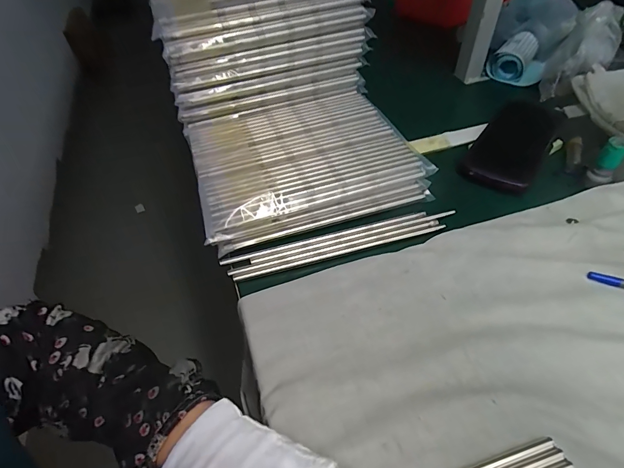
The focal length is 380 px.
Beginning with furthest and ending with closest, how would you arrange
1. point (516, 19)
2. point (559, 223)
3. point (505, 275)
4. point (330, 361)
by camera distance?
point (516, 19)
point (559, 223)
point (505, 275)
point (330, 361)

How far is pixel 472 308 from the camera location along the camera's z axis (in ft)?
1.123

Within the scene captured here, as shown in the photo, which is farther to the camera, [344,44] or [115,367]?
[344,44]

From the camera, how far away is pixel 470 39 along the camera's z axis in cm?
59.2

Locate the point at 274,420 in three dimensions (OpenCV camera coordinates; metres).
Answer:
(-0.029, 0.141, 0.282)

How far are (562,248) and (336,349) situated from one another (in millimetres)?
245

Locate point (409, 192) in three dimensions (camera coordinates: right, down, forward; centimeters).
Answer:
(10.7, -4.6, 42.2)

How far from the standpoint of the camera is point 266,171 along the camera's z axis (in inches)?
16.38

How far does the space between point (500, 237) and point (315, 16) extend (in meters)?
0.324

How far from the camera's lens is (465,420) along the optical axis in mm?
278

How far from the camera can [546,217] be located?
1.339 feet

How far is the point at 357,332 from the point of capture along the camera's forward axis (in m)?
0.334

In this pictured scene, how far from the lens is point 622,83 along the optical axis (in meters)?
0.547

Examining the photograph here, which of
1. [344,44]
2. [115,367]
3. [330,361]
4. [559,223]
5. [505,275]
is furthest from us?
[344,44]

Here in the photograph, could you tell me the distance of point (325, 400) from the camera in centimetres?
29.2

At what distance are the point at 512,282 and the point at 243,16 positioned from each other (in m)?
0.394

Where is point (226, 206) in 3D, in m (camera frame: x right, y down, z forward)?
(-0.087, -0.028, 0.378)

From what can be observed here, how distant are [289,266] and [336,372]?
4.60 inches

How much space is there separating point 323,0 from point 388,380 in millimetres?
410

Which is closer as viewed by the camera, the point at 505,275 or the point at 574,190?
the point at 505,275

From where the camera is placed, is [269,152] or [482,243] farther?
[269,152]

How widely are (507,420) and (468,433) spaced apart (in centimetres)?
3.2

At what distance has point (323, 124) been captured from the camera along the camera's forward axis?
1.540 ft
